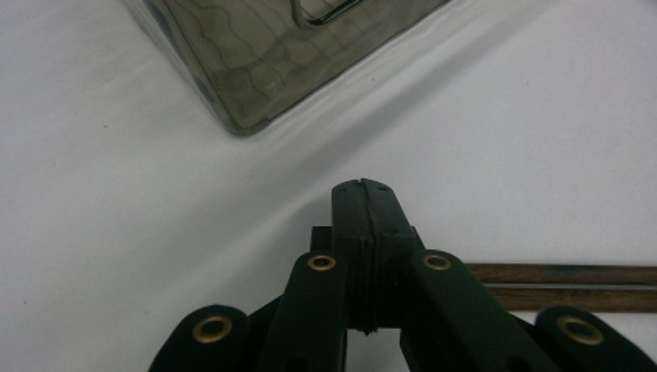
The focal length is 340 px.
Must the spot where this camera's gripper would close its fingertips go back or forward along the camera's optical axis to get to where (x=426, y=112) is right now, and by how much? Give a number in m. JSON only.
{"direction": "forward", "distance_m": 0.020}

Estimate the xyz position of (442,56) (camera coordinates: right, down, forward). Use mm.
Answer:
(49, -55, 143)

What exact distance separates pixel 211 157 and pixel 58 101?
8.0cm

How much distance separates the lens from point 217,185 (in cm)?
12.9

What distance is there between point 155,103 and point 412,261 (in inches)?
5.07

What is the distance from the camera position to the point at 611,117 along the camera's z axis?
0.418 ft

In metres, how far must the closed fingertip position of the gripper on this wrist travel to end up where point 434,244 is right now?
0.029

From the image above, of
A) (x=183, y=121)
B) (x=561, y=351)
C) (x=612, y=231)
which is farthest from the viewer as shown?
(x=183, y=121)

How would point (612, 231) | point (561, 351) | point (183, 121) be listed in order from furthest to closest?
point (183, 121) → point (612, 231) → point (561, 351)

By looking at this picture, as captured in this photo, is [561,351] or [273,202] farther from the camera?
[273,202]

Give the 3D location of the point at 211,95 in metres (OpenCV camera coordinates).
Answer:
(-0.038, -0.029, 0.109)

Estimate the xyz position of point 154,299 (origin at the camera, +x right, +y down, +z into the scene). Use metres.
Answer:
(-0.060, 0.039, 0.114)

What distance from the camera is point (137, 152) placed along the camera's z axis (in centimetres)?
13.6

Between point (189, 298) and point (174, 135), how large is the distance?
0.066m

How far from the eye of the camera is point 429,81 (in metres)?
0.139

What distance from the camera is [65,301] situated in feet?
0.382

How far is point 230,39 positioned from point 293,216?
2.40 inches

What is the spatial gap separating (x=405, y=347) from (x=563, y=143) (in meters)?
0.102

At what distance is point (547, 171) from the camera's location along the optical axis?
0.397 ft

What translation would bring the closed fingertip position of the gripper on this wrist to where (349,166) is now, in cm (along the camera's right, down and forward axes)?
(-0.2, -1.5, 1.4)

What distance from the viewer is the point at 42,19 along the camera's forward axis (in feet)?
0.552

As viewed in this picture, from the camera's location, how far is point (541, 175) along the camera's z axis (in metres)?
0.121

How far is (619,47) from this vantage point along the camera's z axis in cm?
13.8

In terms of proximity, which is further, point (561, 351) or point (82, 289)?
point (82, 289)

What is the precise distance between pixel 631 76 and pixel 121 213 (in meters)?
0.206

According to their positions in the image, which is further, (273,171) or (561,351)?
(273,171)

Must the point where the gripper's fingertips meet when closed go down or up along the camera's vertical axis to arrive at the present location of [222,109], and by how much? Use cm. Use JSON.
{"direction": "up", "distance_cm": 3.4}
